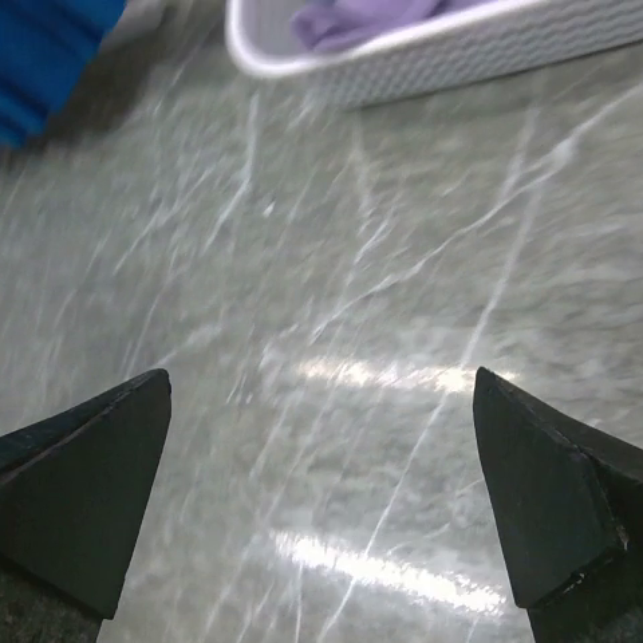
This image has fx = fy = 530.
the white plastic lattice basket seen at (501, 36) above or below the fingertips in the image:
above
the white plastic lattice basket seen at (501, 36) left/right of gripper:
right
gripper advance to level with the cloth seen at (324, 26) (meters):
0.26
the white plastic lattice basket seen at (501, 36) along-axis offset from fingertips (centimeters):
25
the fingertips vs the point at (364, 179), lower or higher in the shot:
lower
